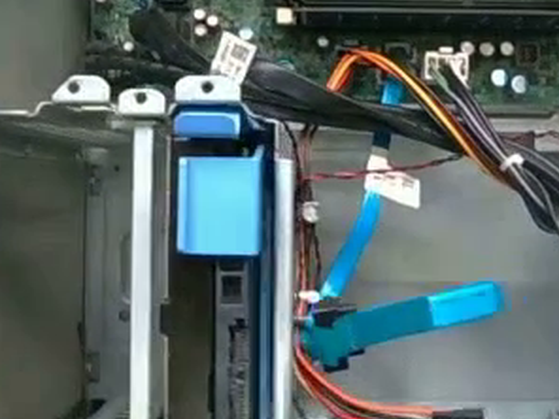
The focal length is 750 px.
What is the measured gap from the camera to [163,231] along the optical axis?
0.212 meters

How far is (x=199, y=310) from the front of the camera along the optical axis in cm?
20.9

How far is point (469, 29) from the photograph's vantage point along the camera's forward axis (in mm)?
325

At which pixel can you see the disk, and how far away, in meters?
(221, 331), 0.209 meters

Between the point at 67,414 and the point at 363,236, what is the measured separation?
0.478 ft

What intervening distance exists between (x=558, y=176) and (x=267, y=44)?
14.3 cm

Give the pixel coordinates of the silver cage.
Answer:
[125,310]

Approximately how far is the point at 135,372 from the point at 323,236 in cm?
15.8

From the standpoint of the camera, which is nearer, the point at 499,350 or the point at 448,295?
the point at 448,295

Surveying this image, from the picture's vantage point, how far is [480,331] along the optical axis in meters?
0.356

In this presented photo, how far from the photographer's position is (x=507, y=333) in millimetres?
355

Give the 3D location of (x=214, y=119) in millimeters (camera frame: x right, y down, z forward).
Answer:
(-17, -24, 197)

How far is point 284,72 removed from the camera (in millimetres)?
272

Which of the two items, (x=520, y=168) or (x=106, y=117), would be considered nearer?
(x=106, y=117)

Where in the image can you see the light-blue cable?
(397, 314)

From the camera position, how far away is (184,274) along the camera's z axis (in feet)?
0.684

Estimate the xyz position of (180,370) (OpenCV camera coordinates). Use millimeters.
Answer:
(-27, 44, 210)

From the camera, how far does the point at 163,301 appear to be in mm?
210

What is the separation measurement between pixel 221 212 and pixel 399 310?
7.3 cm

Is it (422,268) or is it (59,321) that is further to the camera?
(422,268)
